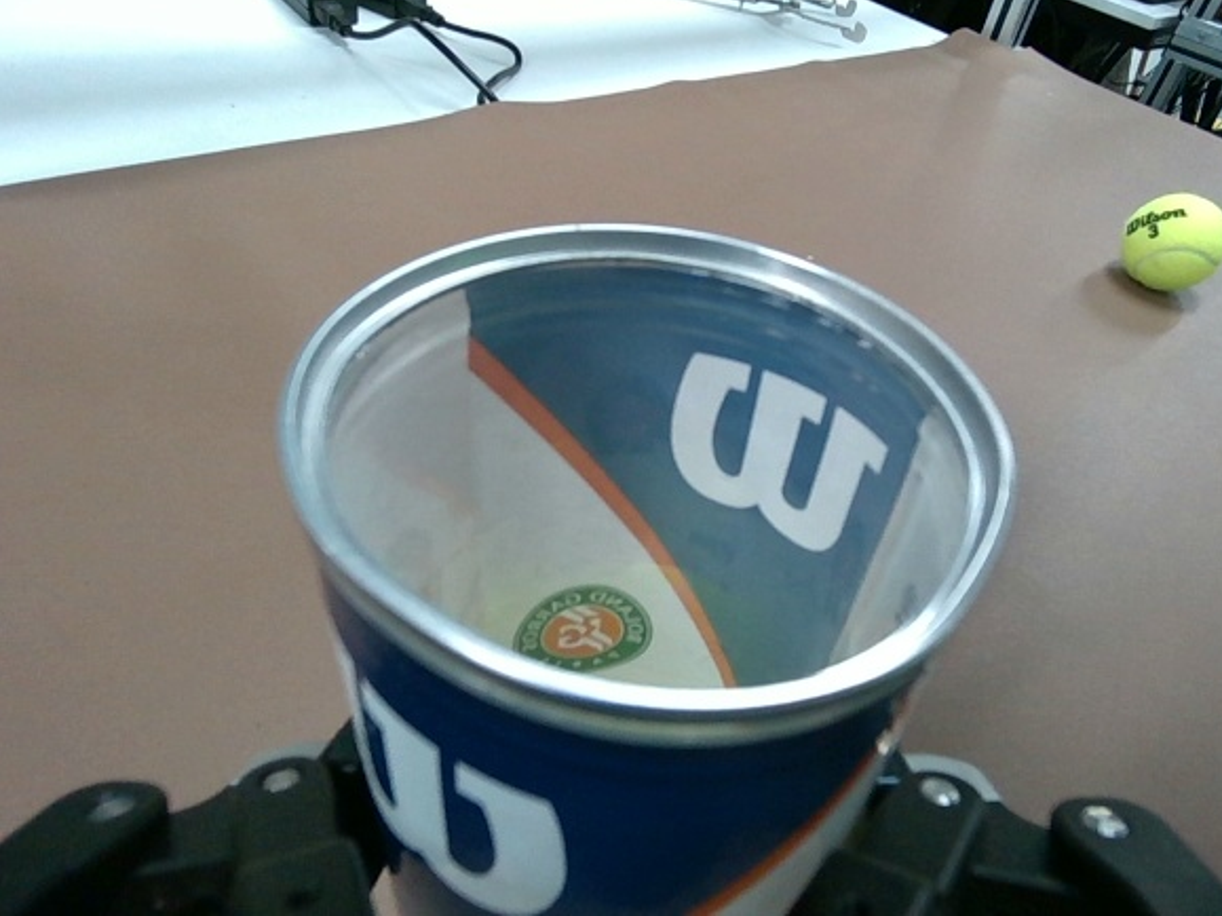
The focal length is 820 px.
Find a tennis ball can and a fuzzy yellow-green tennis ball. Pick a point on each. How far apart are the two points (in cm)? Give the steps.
Tennis ball can: at (653, 499), depth ≈ 16.1 cm
Fuzzy yellow-green tennis ball: at (1176, 239), depth ≈ 55.2 cm
Gap in the image plane ≈ 37.0 cm
Depth gap = 55.2 - 16.1 = 39.1 cm
Straight-line distance = sqrt(gap in the image plane^2 + depth gap^2) = sqrt(37.0^2 + 39.1^2) = 53.8 cm
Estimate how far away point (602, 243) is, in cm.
14.1
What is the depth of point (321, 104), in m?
0.60
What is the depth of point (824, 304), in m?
0.14
